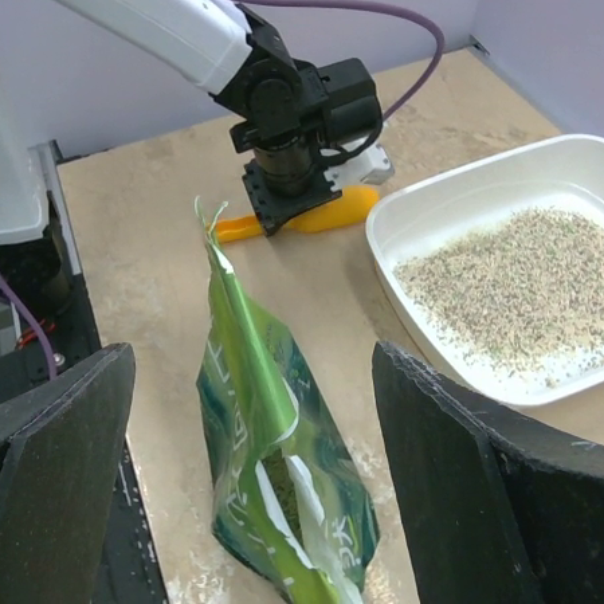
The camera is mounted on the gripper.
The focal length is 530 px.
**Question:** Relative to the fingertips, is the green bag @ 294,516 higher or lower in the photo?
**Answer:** Lower

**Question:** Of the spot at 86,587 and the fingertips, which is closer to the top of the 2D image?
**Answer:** The fingertips

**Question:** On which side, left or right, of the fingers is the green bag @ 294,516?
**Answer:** Right

